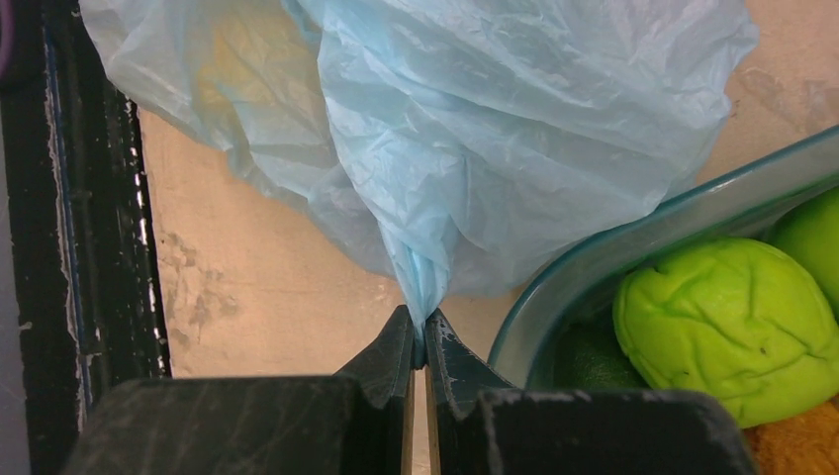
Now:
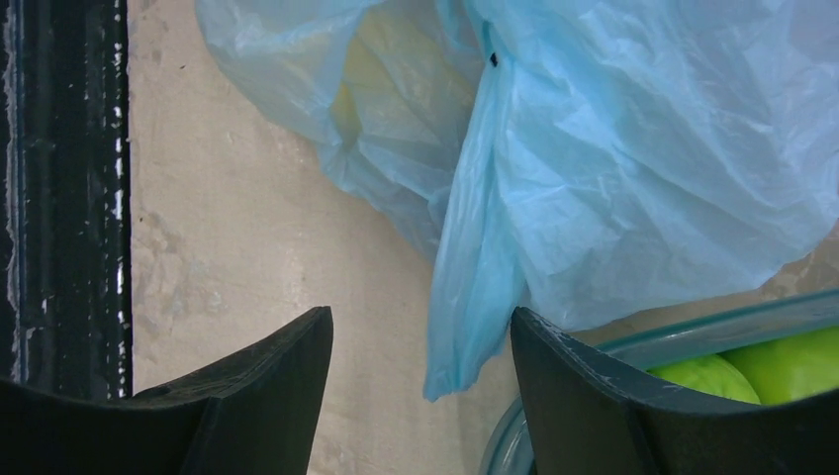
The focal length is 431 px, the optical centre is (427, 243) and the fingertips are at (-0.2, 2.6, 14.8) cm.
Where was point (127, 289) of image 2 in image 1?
[159, 307]
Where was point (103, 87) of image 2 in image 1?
[120, 134]
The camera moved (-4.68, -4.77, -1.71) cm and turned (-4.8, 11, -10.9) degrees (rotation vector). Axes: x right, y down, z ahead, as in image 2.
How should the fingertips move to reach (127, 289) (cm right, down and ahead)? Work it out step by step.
Match in image 1: (159, 307)
Lens distortion: small
Corrected for the turn = (159, 307) rotated by (4.8, -11, 10.9) degrees = (24, 209)
Shift in x = 24 - 127 = -103 px
Pixels from centre = 24 - 427 = -403 px
Depth = (focal length * move right - pixels from centre * move ahead) / shift = (431 * (-4.68) - (-403) * (-1.71)) / (-103) = (-2017.08 - 689.13) / (-103) = -2706.21 / (-103) = 26.3 cm
Right of the camera ~ -18.6 cm
Down from the camera ~ 2.8 cm
Offset = (right, down, depth) - fingertips = (-18.6, 2.8, 26.3) - (-0.2, 2.6, 14.8) = (-18.4, 0.2, 11.5) cm
Is that point where the fingertips would close? no
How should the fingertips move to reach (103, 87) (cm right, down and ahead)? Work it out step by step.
Match in image 1: (120, 134)
Lens distortion: small
Corrected for the turn = (120, 134) rotated by (4.8, -11, 10.9) degrees = (-3, -7)
Shift in x = -3 - 103 = -106 px
Pixels from centre = -3 - 427 = -430 px
Depth = (focal length * move right - pixels from centre * move ahead) / shift = (431 * (-4.68) - (-430) * (-1.71)) / (-106) = (-2017.08 - 735.3) / (-106) = -2752.38 / (-106) = 26.0 cm
Right of the camera ~ -19.9 cm
Down from the camera ~ -9.5 cm
Offset = (right, down, depth) - fingertips = (-19.9, -9.5, 26.0) - (-0.2, 2.6, 14.8) = (-19.7, -12.1, 11.2) cm
Is that point where the fingertips would close? no
